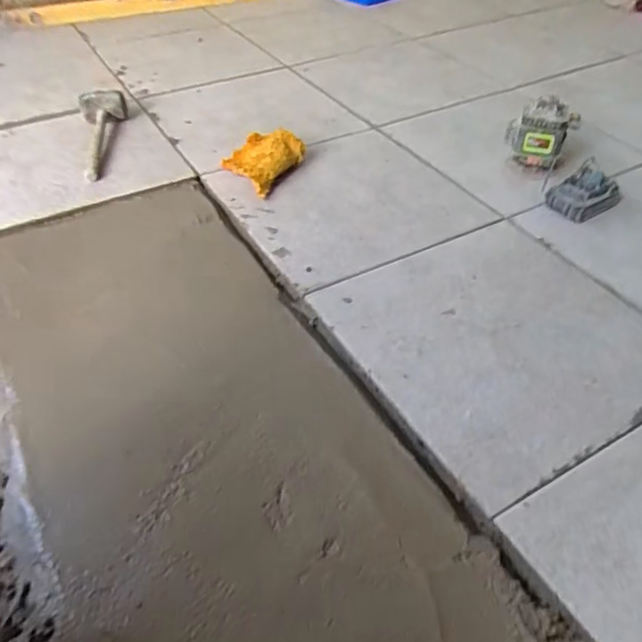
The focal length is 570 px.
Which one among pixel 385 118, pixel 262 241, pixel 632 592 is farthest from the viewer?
pixel 385 118

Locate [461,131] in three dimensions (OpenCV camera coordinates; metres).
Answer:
(0.311, -0.420, 1.263)

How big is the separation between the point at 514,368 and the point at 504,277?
18.1 centimetres

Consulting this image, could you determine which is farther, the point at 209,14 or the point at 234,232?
the point at 209,14

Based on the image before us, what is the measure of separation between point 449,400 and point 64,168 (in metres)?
0.84

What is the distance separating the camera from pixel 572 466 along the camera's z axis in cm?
63.5

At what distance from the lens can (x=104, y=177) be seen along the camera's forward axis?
1.06 meters

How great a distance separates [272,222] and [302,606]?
24.65 inches

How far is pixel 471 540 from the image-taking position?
58.3 centimetres

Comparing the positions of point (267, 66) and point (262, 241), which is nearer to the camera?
point (262, 241)

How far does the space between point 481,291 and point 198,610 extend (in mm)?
568

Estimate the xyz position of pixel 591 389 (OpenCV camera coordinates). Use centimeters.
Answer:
(33.7, 8.5, 71.0)

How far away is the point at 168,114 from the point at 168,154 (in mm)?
167

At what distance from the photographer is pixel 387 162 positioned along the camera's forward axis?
1116 mm

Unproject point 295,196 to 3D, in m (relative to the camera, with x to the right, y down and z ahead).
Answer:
(-0.046, -0.224, 1.025)

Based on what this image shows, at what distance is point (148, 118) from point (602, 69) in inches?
46.07

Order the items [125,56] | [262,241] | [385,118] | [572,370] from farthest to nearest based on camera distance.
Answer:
[125,56] > [385,118] > [262,241] > [572,370]

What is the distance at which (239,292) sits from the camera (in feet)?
2.86

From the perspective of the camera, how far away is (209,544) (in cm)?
57.9

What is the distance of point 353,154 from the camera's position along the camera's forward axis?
111.1cm

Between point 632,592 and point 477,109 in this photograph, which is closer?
point 632,592

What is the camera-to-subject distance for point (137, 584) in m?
0.55

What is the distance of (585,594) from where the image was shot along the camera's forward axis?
533 millimetres
